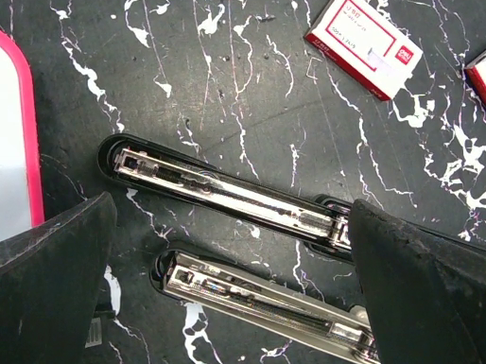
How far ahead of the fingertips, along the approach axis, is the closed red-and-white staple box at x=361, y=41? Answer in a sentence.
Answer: The approach-axis offset between the TCP and the closed red-and-white staple box at x=361, y=41 is 5.4 in.
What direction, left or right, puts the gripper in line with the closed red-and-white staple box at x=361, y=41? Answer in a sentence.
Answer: The closed red-and-white staple box at x=361, y=41 is positioned to the gripper's right.
